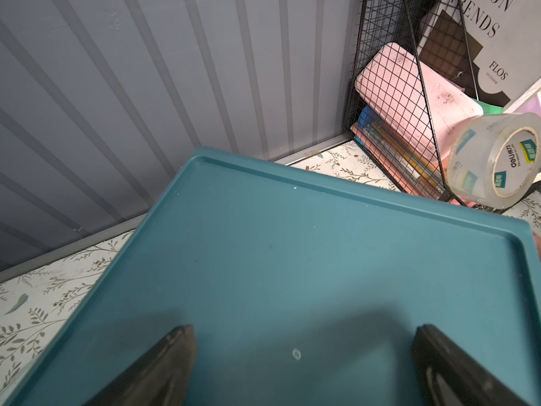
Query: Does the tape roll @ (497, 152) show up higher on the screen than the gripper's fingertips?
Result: Yes.
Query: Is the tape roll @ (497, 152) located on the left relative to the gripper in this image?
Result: No
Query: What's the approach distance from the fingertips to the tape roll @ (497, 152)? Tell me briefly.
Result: The approach-axis offset between the TCP and the tape roll @ (497, 152) is 19.6 centimetres.
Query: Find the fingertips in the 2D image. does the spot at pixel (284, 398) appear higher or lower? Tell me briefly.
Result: The spot at pixel (284, 398) is lower in the 2D image.
